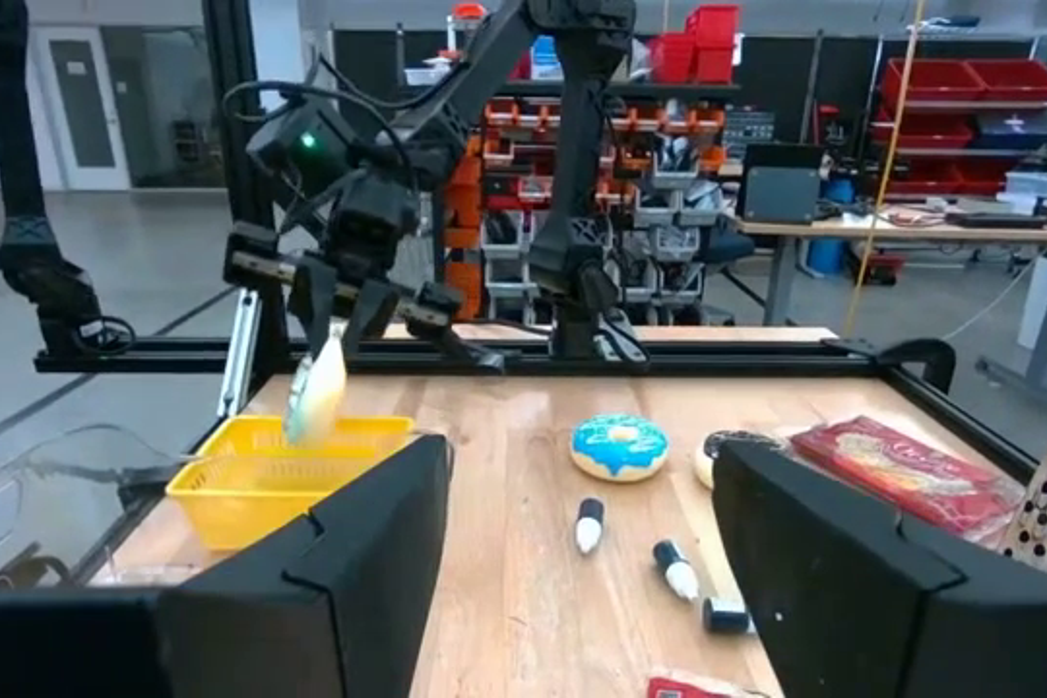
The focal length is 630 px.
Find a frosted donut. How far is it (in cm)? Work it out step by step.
Location: (619, 444)
Opposite edges: (571, 448), (667, 448)
Span in the image = 667 - 571 = 96 px
Physical span ~ 8.2 cm
Distance = focal length * physical span / span in the image = 630 * 8.2 / 96 = 53.8 cm
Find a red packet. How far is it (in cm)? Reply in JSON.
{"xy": [960, 495], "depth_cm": 48.8}
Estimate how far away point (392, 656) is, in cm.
7.6
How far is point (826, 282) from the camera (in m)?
4.009
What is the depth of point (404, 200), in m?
0.472
